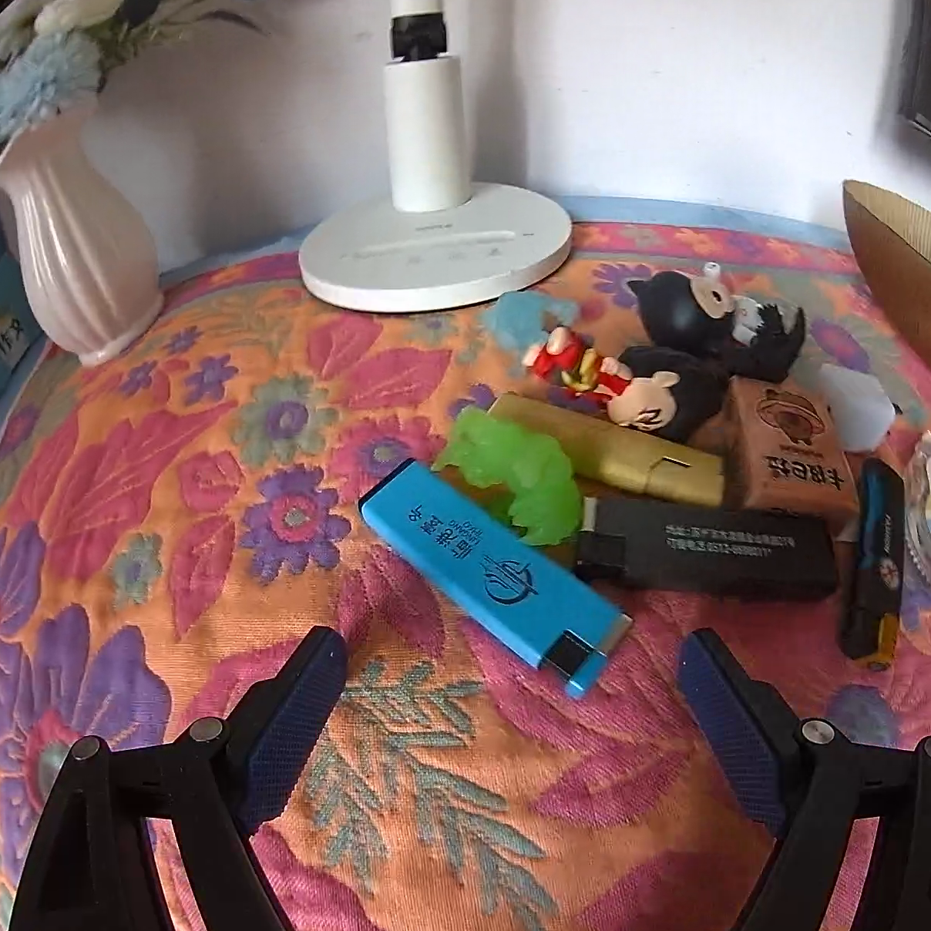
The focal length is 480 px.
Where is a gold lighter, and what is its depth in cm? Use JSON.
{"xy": [615, 452], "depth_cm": 14.2}
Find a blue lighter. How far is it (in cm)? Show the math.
Pixel: (492, 576)
Edges: (463, 610), (518, 537)
Size in pixels = √((518 - 463)² + (610 - 537)²) = 91 px
Actual size ≈ 2.4 cm
Distance from the camera = focal length × actual size / size in pixels = 480 × 2.4 / 91 = 12.7 cm
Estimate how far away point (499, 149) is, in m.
0.290
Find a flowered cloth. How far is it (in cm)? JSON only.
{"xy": [129, 483], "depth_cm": 14.9}
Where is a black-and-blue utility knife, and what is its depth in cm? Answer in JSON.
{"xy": [877, 560], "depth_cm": 11.7}
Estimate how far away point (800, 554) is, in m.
0.120
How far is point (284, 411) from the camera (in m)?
0.170
